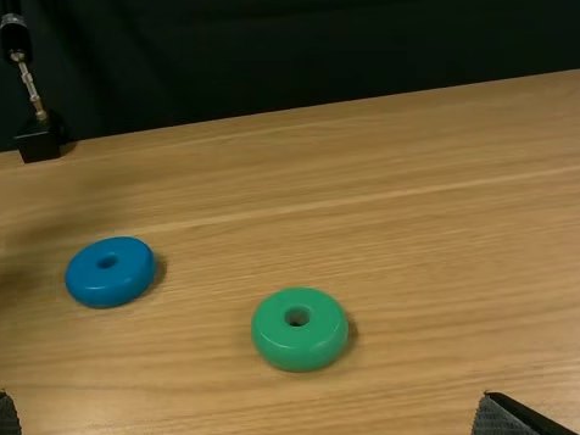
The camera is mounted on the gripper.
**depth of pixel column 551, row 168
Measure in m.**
0.444

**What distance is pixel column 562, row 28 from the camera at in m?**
0.675

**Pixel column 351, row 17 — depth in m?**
0.655

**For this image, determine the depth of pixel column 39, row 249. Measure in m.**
0.397

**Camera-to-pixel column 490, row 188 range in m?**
0.424

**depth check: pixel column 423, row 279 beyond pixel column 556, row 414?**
yes

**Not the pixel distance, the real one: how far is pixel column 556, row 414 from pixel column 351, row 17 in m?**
0.553

